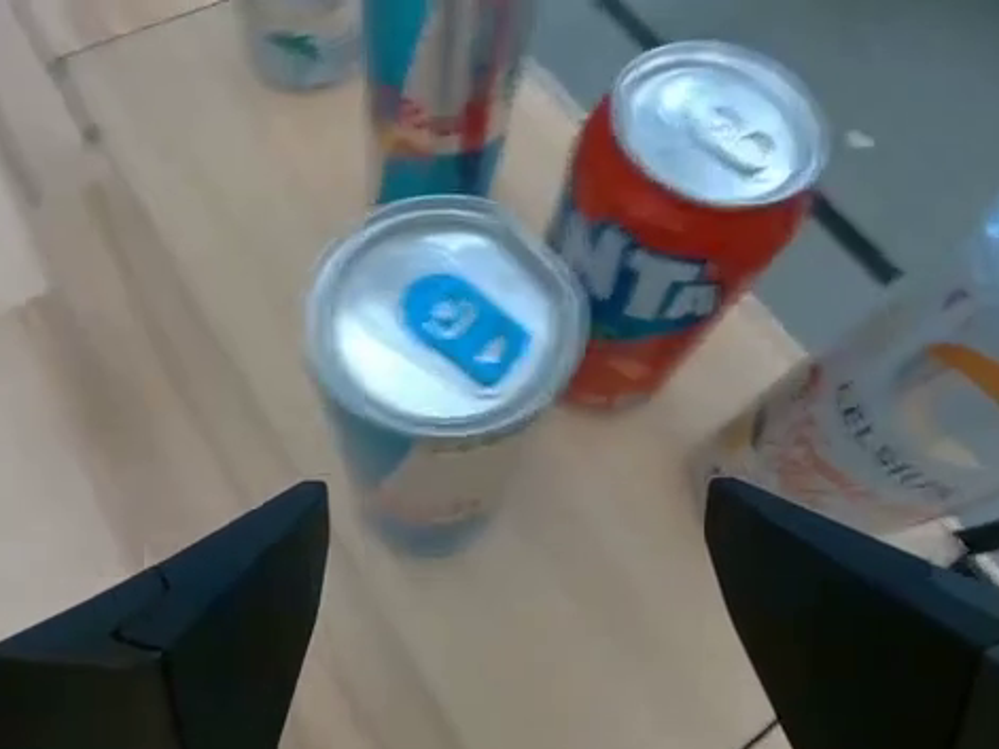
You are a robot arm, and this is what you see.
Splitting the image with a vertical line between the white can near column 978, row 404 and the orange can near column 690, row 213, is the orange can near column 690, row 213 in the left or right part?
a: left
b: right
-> a
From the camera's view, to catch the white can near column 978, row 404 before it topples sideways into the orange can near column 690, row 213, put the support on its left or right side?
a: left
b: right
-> a
